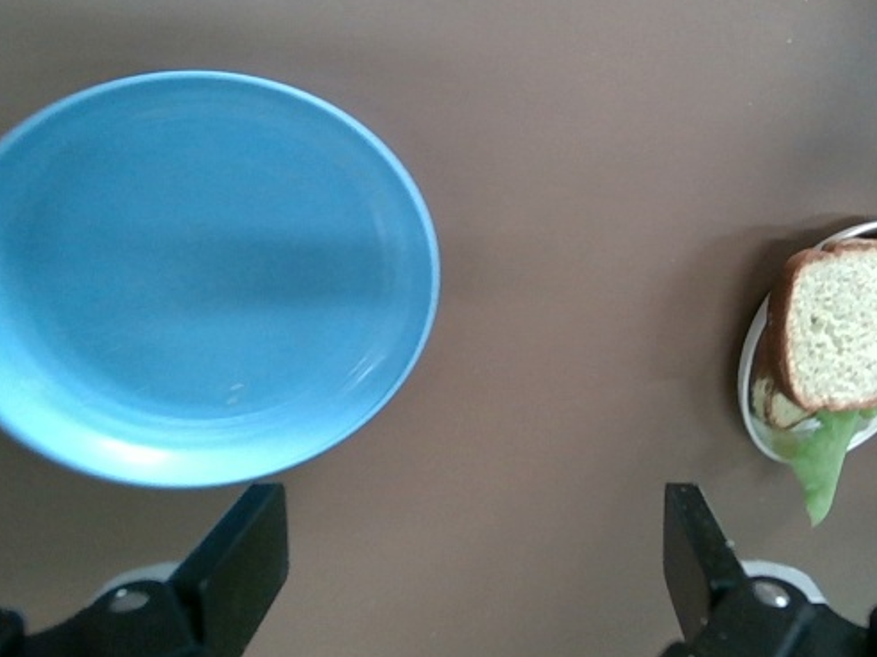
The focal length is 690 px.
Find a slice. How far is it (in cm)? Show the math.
Position in the image: (858, 308)
Edge pixels: (855, 238), (864, 407)
Size in pixels = sqrt((864 - 855)^2 + (407 - 238)^2) = 169 px
Real size: about 10.9 cm
Distance = focal length * real size / size in pixels = 690 * 10.9 / 169 = 44.5 cm
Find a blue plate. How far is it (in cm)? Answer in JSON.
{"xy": [191, 260], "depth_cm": 31.1}
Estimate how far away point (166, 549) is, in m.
0.363
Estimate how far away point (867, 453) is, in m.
0.596
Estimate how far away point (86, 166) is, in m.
0.276
